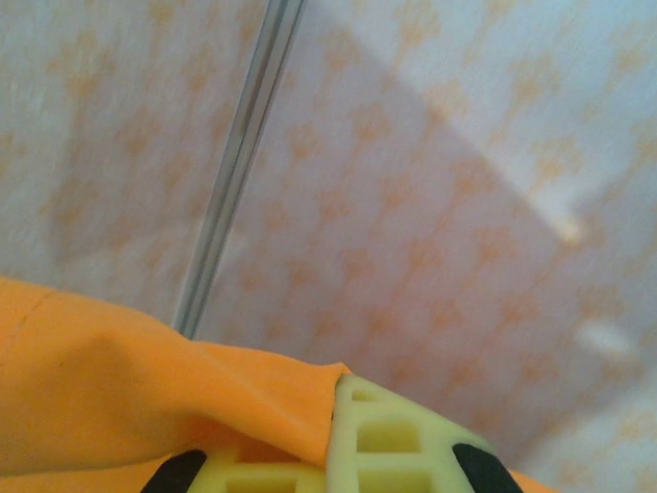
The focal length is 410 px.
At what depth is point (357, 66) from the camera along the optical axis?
50.0 cm

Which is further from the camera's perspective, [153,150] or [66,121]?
[153,150]

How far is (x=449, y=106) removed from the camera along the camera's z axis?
482 millimetres

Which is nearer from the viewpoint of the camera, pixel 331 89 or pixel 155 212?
pixel 155 212

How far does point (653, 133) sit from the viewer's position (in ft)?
1.400

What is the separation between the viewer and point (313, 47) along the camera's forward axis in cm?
50.8

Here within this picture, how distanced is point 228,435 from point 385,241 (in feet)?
1.684

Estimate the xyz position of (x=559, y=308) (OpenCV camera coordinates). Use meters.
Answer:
(0.296, 0.079, 0.522)

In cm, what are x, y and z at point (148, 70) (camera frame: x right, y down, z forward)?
(-16.1, -15.7, 36.1)

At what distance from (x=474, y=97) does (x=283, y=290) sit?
1.283 feet

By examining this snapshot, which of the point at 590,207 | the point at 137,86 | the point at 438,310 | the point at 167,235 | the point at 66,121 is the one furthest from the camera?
the point at 438,310

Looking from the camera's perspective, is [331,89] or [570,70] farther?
[331,89]

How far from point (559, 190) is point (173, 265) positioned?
1.719ft

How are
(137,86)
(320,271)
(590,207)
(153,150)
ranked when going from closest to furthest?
(137,86), (153,150), (590,207), (320,271)

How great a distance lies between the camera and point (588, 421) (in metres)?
0.561

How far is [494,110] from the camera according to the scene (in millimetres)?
468

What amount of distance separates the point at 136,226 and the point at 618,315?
588 mm

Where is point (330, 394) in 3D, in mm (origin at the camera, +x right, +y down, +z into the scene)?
(0, 30, 82)

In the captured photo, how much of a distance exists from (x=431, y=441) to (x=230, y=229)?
0.612 metres

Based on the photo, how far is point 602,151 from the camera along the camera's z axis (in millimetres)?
447

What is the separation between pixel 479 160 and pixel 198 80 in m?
0.334

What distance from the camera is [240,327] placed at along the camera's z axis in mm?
719

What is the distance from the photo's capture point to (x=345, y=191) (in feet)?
1.850
